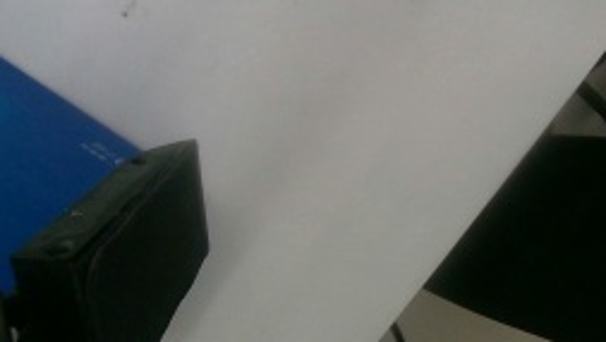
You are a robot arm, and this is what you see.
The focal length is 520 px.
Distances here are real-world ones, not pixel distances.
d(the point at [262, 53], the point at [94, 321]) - 0.23 m
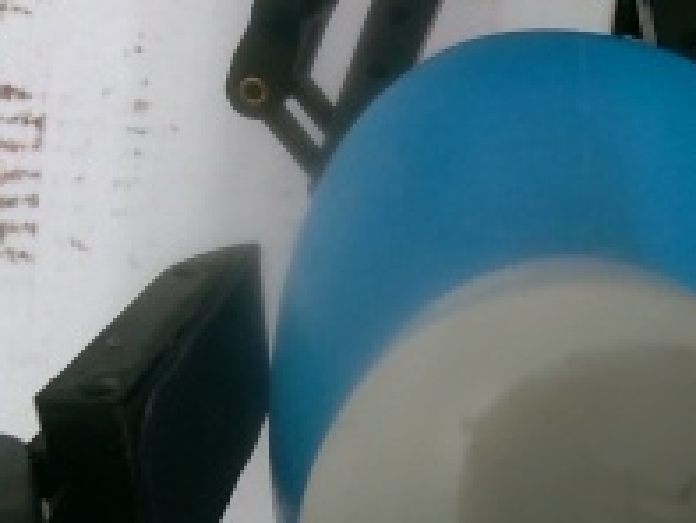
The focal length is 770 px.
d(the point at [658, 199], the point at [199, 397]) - 0.07 m
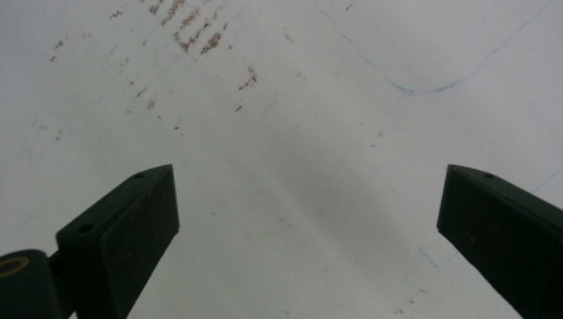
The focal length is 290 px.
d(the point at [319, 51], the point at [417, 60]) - 0.06 m
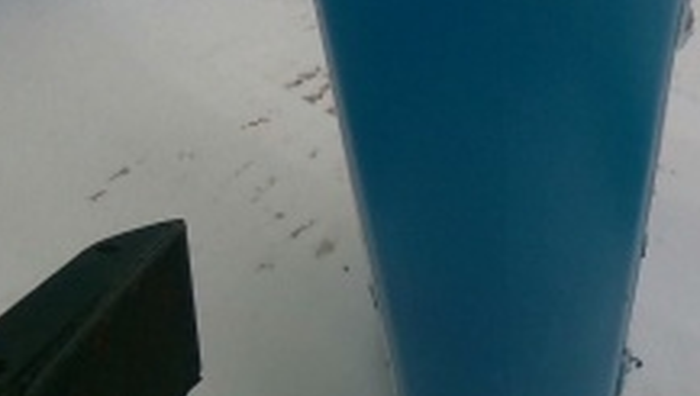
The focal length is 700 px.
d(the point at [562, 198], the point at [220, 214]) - 0.14 m
